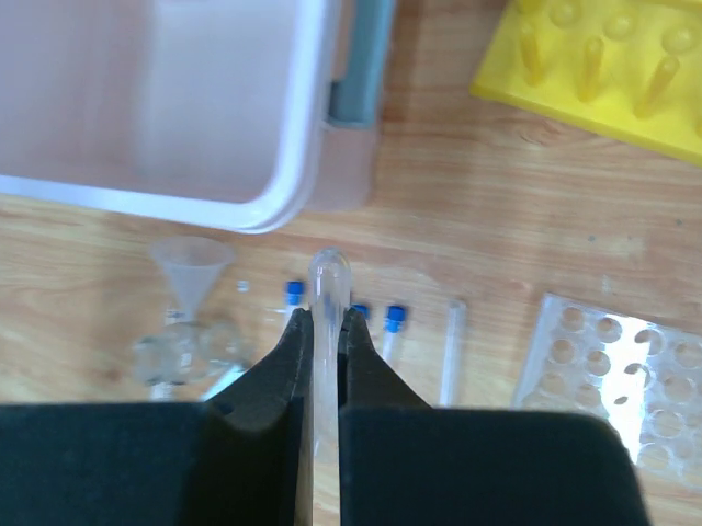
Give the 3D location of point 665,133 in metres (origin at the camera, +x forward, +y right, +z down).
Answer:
(0.258, 0.174, -0.072)

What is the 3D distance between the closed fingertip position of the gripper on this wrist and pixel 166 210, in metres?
0.12

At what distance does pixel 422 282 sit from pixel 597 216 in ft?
0.38

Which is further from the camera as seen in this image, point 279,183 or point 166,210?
point 166,210

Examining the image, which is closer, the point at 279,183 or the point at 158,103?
the point at 279,183

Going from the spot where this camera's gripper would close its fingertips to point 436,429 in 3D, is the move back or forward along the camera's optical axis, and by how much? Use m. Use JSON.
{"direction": "back", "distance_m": 0.116}

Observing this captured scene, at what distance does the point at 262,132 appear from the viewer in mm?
376

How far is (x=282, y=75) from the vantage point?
1.212 feet

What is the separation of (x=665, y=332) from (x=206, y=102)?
14.77 inches

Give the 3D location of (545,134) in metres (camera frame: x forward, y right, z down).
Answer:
(0.295, 0.123, -0.081)

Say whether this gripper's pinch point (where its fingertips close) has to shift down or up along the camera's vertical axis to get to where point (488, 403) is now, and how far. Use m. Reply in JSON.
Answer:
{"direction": "down", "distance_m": 0.074}

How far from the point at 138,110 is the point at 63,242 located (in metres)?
0.16

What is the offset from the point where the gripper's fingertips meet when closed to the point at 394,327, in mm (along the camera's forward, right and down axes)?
(176, 35, 25)

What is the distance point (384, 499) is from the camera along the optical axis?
0.03 metres

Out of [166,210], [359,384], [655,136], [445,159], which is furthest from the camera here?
[445,159]

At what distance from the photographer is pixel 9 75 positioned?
1.112ft

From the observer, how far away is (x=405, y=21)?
33.2cm

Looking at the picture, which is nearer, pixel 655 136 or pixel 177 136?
pixel 655 136

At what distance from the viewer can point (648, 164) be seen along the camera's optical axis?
273mm

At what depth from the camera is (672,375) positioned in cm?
26.7

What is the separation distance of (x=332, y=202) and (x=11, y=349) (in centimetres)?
44.4

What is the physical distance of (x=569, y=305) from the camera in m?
0.29

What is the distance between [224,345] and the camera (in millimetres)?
394

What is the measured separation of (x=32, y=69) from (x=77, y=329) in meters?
0.24

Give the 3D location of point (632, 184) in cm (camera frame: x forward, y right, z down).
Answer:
(27.6, 16.6, -4.6)

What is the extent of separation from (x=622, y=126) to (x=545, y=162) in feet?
0.15

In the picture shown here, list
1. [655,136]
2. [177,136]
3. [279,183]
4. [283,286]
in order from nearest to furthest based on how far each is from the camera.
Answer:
[279,183] → [655,136] → [283,286] → [177,136]
